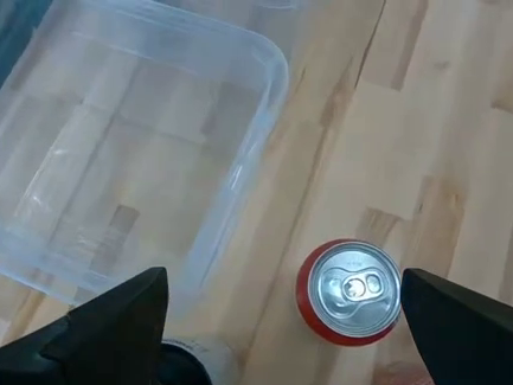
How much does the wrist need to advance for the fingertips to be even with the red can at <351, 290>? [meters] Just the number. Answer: 0.096
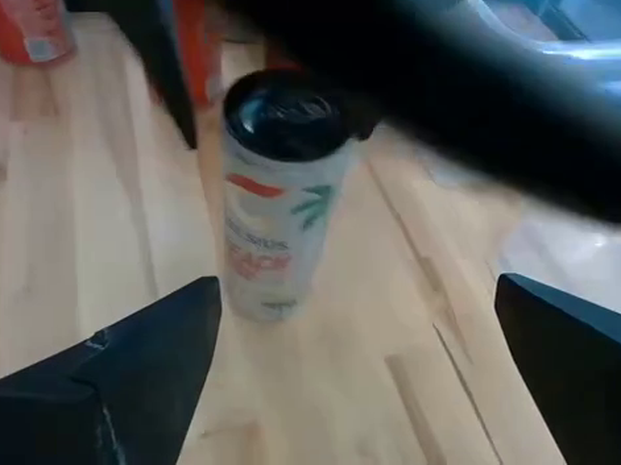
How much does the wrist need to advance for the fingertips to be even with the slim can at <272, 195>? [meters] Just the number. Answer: 0.072
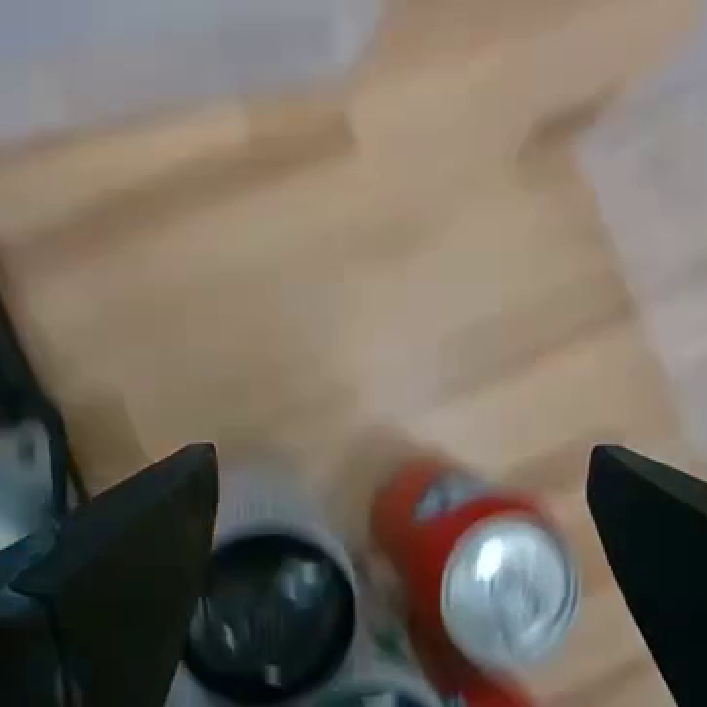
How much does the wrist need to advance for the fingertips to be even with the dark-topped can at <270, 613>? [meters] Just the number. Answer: 0.062
